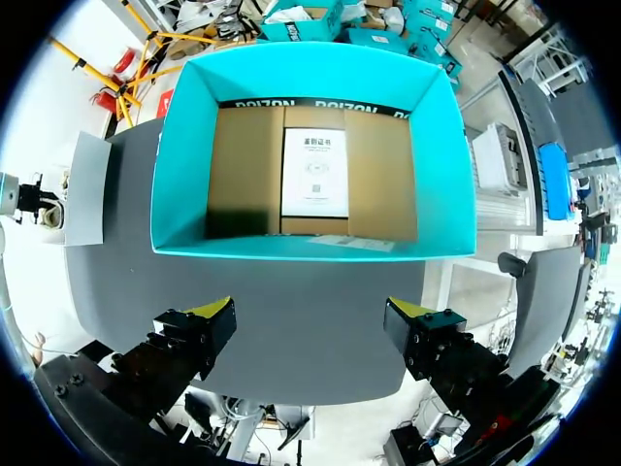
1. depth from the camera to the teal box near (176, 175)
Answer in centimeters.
23.2
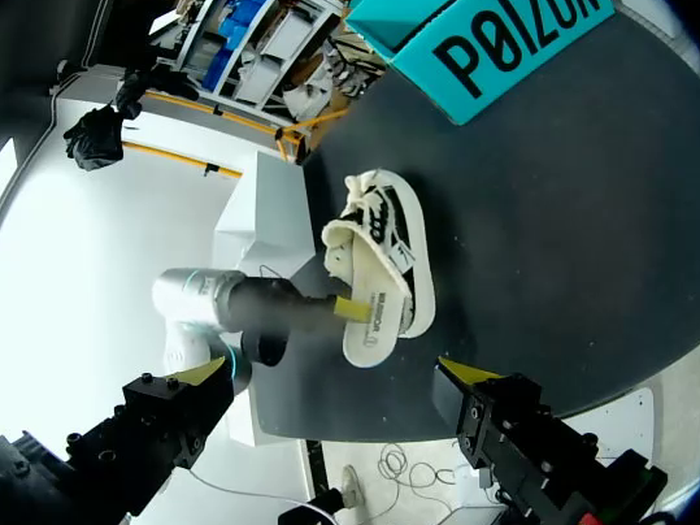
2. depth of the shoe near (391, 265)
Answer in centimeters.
30.0
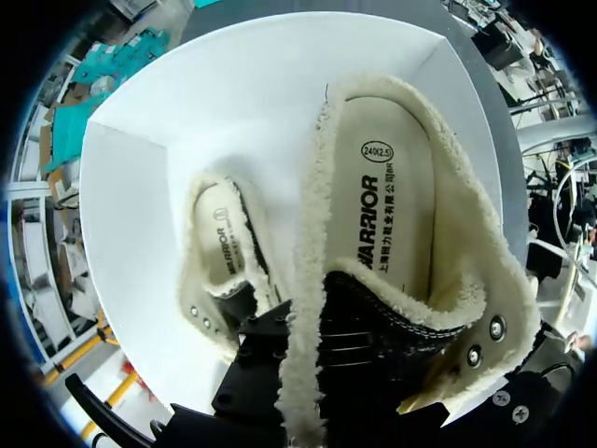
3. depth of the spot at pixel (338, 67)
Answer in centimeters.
12.8
